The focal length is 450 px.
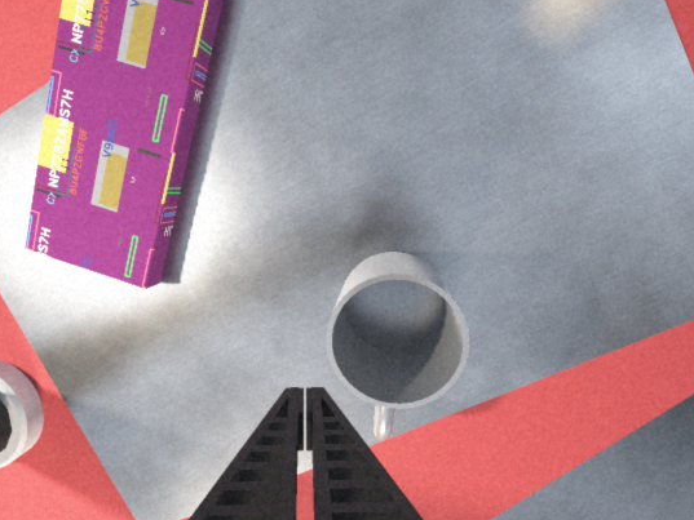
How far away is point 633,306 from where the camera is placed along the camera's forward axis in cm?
30.8

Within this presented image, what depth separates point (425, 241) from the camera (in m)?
0.312

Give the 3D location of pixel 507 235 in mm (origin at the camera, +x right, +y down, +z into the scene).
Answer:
(106, -16, 307)

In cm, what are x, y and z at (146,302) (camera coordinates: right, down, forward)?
(-15.2, 3.2, 33.4)

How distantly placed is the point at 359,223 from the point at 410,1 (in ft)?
0.465

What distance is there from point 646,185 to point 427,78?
0.154m

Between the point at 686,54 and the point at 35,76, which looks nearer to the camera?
the point at 686,54

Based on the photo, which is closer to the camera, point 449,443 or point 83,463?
point 449,443

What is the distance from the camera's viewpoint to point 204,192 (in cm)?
31.8

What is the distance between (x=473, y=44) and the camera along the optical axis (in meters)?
0.291

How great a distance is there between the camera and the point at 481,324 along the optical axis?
0.317 meters

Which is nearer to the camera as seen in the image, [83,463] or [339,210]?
[339,210]

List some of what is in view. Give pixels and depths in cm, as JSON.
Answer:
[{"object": "box", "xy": [122, 115], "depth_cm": 29.2}, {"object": "mug", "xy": [396, 336], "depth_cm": 31.9}]

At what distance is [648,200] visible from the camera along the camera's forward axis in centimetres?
29.7

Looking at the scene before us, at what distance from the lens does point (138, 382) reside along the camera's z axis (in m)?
0.345

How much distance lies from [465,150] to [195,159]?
18.4 centimetres

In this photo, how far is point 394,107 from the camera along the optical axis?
300 millimetres

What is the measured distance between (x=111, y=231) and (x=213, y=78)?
0.415ft
